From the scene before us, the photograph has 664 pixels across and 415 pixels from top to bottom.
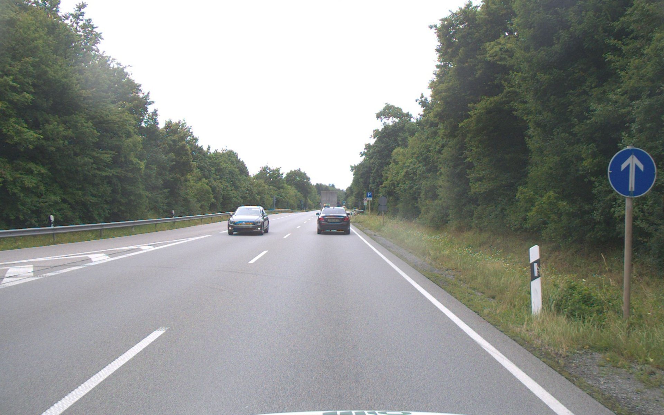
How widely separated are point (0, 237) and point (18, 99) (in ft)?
24.0

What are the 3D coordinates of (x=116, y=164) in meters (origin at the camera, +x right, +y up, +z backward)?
(-14.45, 2.50, -36.47)

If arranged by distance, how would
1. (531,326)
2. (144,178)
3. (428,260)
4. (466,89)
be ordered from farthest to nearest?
(144,178)
(466,89)
(428,260)
(531,326)

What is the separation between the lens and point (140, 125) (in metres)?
43.0

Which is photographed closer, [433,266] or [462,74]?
[433,266]

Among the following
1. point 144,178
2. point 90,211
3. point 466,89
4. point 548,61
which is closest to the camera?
point 548,61

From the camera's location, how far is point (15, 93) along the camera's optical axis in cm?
2742

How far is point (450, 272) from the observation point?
1355 cm

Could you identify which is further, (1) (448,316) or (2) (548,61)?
(2) (548,61)

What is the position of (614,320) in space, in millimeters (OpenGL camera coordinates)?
(3128, -1251, -6314)

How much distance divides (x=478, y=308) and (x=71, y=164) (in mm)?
27364

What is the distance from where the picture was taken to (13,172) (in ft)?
88.9

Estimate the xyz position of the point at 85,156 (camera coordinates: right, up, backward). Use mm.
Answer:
(-14480, 2622, -32097)

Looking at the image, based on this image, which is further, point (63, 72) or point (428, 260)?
point (63, 72)

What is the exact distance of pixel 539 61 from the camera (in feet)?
46.0

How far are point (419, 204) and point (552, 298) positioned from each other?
39.4 meters

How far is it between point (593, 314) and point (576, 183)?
708 centimetres

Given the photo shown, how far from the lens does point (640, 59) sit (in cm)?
1143

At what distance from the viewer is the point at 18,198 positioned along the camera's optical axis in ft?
89.4

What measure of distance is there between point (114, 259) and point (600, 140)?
1280 centimetres

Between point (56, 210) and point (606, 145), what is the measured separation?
27.3 m

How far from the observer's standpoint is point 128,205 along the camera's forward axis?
38298 mm

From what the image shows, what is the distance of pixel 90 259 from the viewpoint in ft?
50.9
